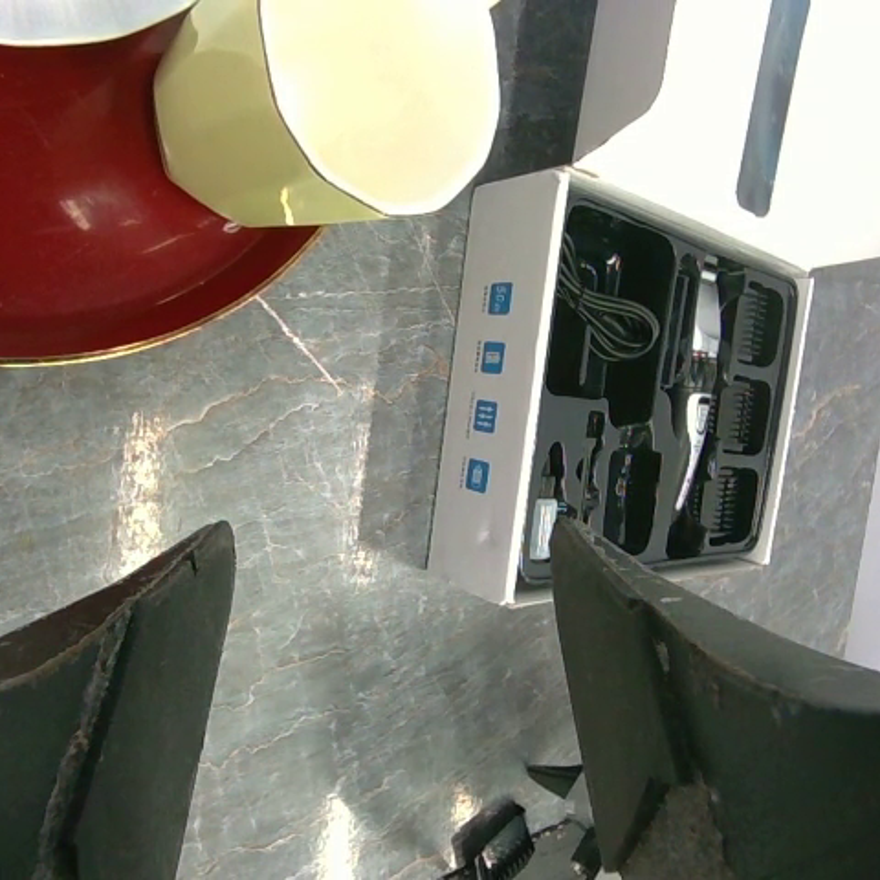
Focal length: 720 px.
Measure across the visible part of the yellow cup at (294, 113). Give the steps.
Actual size ≈ 11.1 cm
Edges: (156, 113), (497, 113)
Size in the image = 497 - 156 = 341 px
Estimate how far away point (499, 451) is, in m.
0.35
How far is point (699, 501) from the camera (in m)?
0.47
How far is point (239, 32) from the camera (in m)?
0.18
